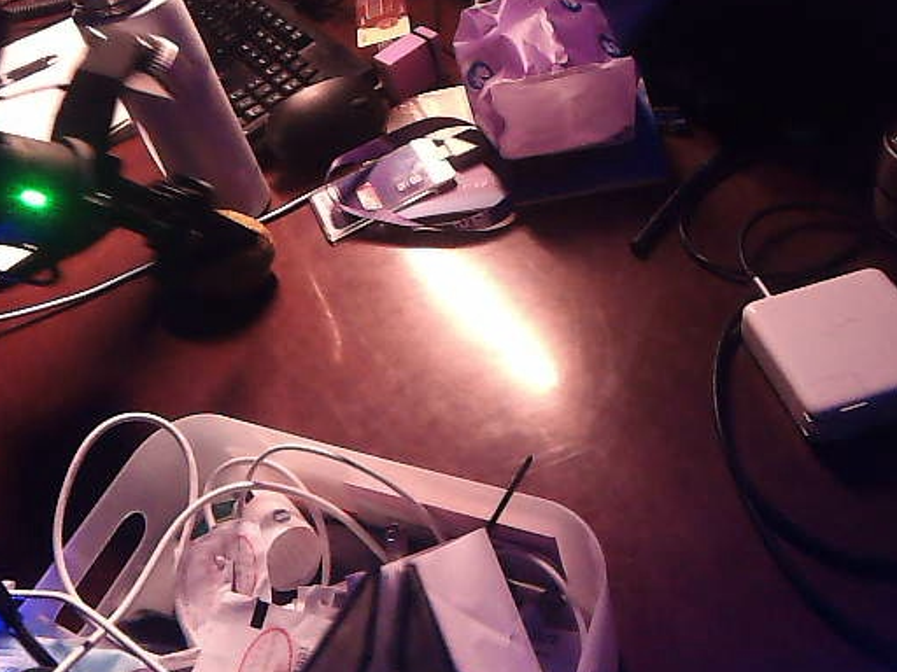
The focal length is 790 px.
**Question:** L/R offset to the white charger at (843, 345) from the tips, in centimeters?
**Answer:** right: 19.5

**Question:** Given the gripper's current pointing direction, how far ahead of the fingertips is the white charger at (843, 345), in centimeters? Number only.
**Answer:** 26.8

